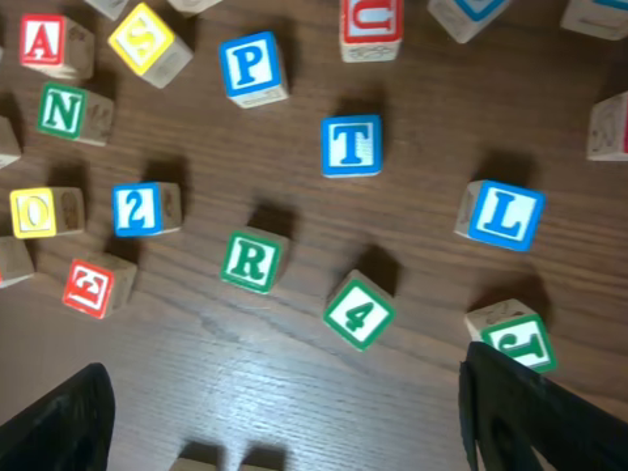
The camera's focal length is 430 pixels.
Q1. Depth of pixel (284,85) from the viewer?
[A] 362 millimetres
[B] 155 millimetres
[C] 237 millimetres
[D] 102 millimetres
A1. [C] 237 millimetres

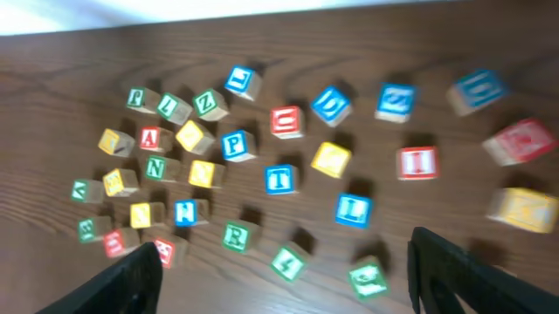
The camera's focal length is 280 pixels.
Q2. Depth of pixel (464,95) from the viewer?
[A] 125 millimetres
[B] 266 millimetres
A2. [B] 266 millimetres

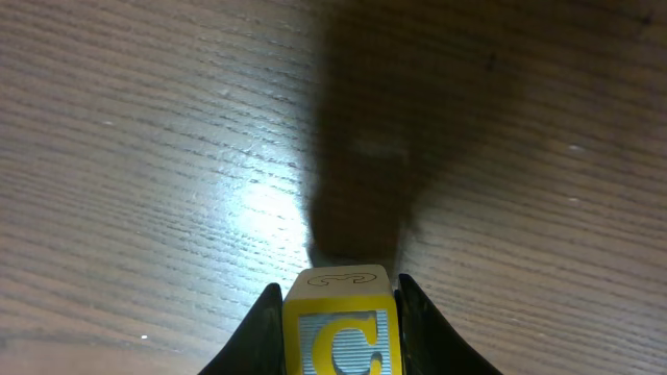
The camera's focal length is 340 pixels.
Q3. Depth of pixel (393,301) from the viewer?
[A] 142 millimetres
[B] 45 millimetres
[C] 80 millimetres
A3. [C] 80 millimetres

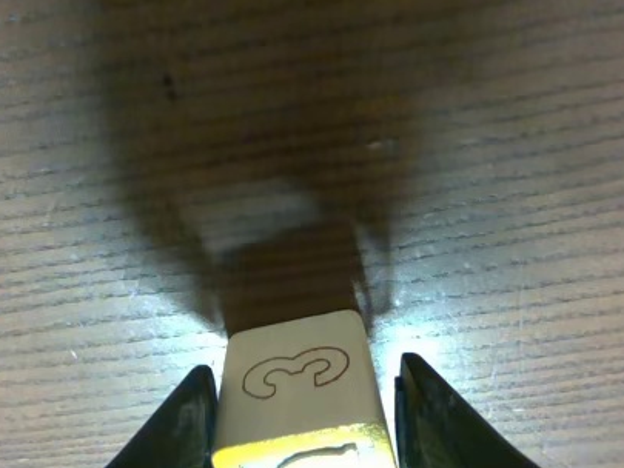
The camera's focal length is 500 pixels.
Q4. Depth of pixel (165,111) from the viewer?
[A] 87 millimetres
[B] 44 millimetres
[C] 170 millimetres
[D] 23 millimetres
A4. [A] 87 millimetres

